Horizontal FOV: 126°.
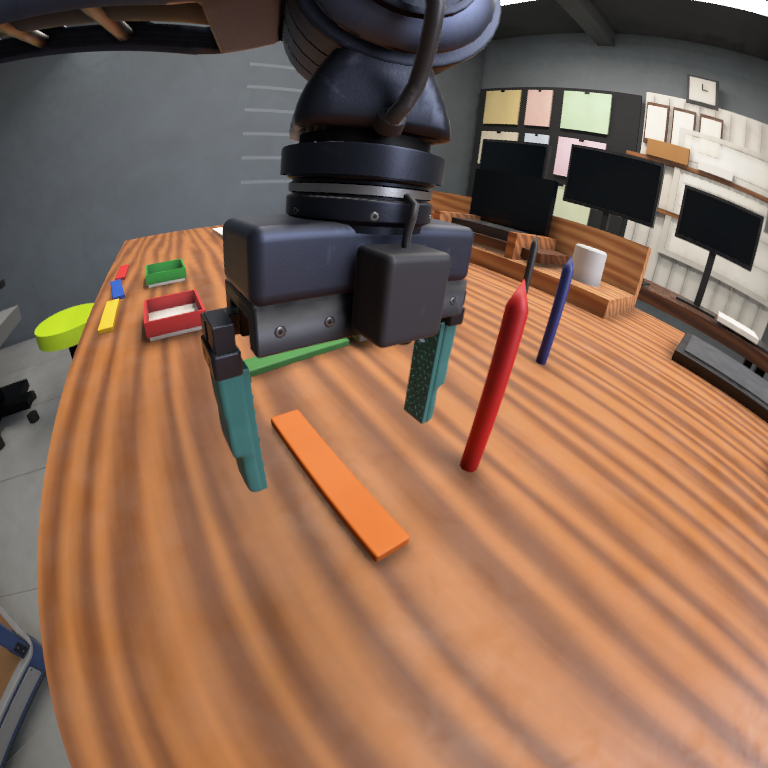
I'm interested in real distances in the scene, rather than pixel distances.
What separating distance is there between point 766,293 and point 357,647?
343.3cm

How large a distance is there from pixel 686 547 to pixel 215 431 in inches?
17.23

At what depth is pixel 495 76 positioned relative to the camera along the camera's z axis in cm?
289.7

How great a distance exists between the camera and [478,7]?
0.221ft

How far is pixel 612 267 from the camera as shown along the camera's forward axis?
2.904 ft

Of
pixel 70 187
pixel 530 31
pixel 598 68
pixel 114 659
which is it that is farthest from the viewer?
pixel 530 31

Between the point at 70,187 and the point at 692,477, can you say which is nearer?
the point at 692,477

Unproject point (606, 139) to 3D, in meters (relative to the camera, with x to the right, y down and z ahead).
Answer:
(2.098, -2.306, 2.230)

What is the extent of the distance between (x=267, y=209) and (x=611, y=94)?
3474 millimetres

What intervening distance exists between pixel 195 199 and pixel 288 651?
307.7 cm

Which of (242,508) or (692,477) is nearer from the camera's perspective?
(242,508)

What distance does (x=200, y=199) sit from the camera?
230.0 centimetres

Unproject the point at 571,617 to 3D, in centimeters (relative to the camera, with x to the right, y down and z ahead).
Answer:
(12.0, 15.0, 16.5)

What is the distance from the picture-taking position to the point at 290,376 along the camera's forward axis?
1.221 feet

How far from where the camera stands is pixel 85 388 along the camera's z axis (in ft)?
1.000

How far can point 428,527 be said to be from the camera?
0.227m

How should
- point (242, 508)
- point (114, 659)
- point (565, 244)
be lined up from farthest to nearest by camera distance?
1. point (565, 244)
2. point (242, 508)
3. point (114, 659)

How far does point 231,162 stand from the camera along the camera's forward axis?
2280 millimetres

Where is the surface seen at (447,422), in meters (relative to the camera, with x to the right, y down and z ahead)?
(0.061, 0.037, 0.331)

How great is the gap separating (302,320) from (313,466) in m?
0.156

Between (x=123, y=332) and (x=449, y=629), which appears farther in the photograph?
(x=123, y=332)

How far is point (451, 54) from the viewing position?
8.4 cm

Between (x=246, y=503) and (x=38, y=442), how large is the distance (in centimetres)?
175.1
